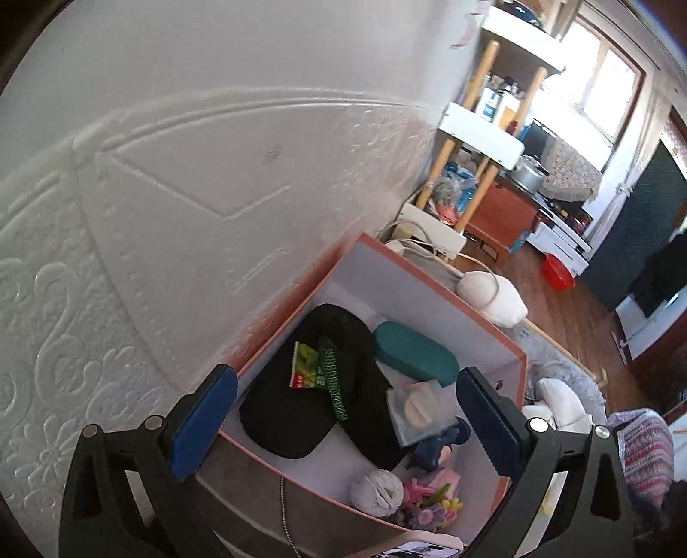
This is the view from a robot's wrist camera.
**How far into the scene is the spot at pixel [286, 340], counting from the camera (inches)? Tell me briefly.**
Measured from the camera, the spot at pixel [286, 340] is 12.8 in away.

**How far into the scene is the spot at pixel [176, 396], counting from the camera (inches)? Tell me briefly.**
Measured from the camera, the spot at pixel [176, 396] is 5.8 in away.

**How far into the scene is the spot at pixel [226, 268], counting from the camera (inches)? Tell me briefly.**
Measured from the camera, the spot at pixel [226, 268] is 5.6 in away.

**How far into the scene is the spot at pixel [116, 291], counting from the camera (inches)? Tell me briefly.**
Measured from the camera, the spot at pixel [116, 291] is 2.9 in away.

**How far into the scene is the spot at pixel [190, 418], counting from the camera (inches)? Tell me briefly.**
Measured from the camera, the spot at pixel [190, 418] is 2.6 in away.

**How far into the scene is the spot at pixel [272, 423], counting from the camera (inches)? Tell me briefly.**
Measured from the camera, the spot at pixel [272, 423] is 10.5 in away.

